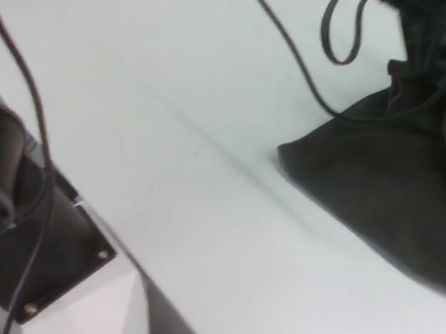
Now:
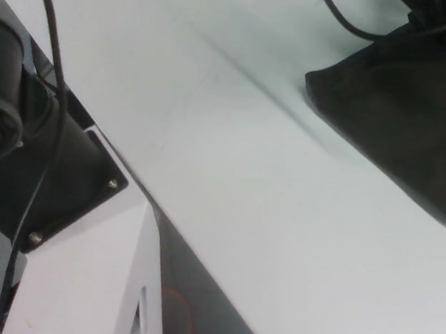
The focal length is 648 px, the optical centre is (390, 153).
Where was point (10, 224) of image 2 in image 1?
[5, 296]
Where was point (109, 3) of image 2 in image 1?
[93, 87]
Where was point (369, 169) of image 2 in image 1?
[341, 231]
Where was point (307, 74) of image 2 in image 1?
[279, 147]
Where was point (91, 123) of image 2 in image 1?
[79, 198]
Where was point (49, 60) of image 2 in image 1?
[38, 143]
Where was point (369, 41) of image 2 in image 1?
[332, 115]
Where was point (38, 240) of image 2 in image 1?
[33, 311]
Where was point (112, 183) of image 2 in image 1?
[102, 254]
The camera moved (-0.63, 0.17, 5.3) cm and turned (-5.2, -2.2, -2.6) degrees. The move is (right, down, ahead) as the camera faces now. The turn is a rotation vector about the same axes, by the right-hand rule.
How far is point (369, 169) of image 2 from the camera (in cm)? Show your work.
In image 1: (341, 231)
Lens distortion: small
Corrected for the turn = (341, 231) rotated by (5.2, 2.2, 2.6) degrees = (364, 170)
Disparity in x = 364 - 369 = -5 px, too small to triangulate
Depth: about 49.8 cm
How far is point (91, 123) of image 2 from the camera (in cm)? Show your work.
In image 1: (79, 198)
Lens distortion: small
Corrected for the turn = (79, 198) rotated by (5.2, 2.2, 2.6) degrees = (109, 126)
Disparity in x = 109 - 91 = 18 px
Pixels from centre = 109 - 390 = -281 px
Depth = (focal length * move right - pixels from centre * move ahead) / disparity = (648 * (-0.63) - (-281) * 5.3) / 18 = (-408.24 - (-1489.3)) / 18 = 1081.06 / 18 = 60.1 cm
